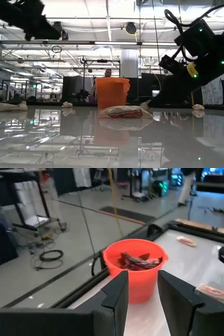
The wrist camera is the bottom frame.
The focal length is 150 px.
> Check the distance from my fingertips to the orange bucket near <135, 273>.
8.5 in.
